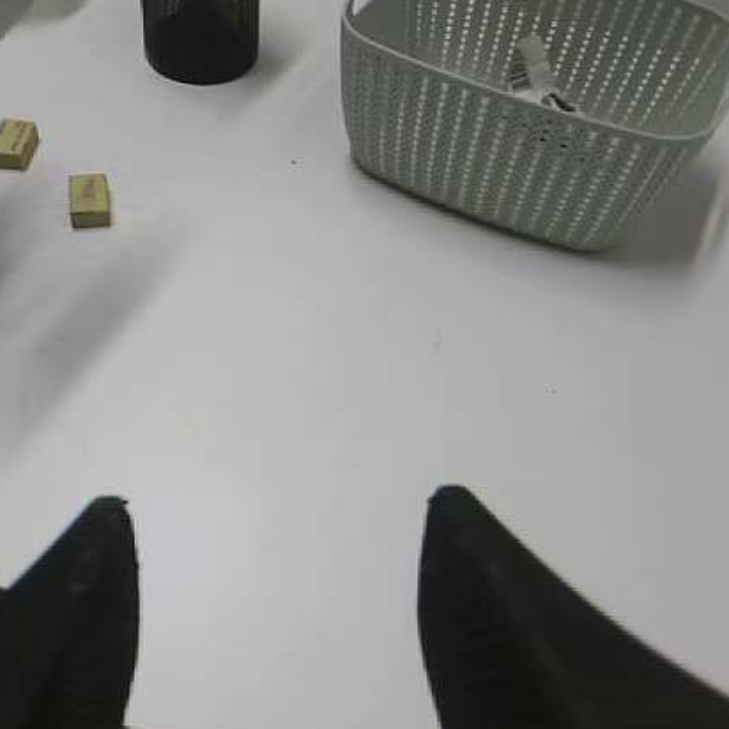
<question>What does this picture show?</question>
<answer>A dark two-fingered gripper is over a white surface with two small tan blocks, a black container and a grey-green basket holding something.</answer>
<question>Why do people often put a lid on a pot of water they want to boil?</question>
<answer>The lid traps heat, so the water boils sooner.</answer>
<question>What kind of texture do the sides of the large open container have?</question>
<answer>A knit-like pattern with rows of small holes</answer>
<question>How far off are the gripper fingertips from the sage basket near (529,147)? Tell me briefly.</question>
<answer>The fingertips are 37.2 cm from the sage basket near (529,147).</answer>
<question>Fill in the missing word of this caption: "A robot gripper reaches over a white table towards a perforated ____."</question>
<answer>basket</answer>
